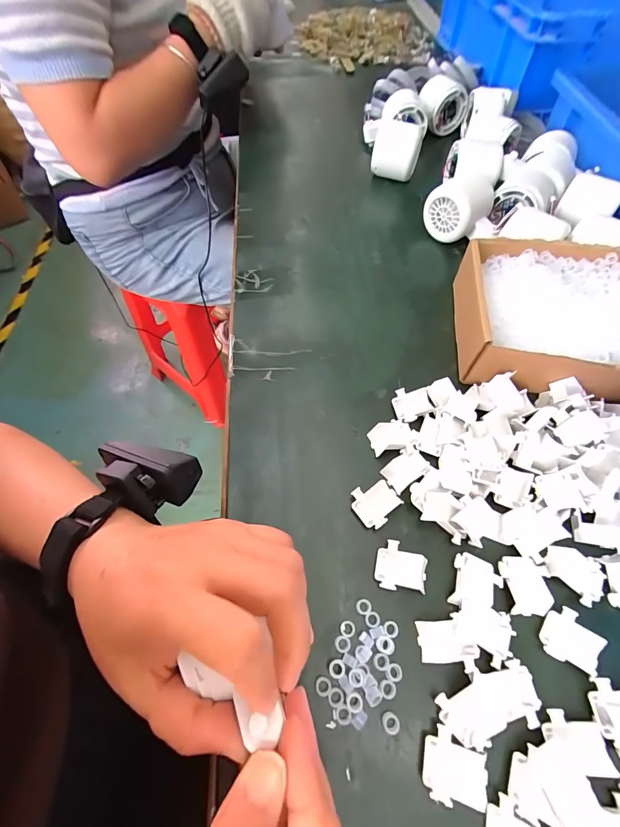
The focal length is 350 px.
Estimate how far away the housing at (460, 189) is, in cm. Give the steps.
Edge pixels: (491, 141), (441, 243)
Physical size ≈ 13.2 cm
Apparent size = √((491 − 441)² + (243 − 141)²) = 114 px
Depth = focal length × physical size ÷ apparent size = 350 × 13.2 ÷ 114 = 40.5 cm
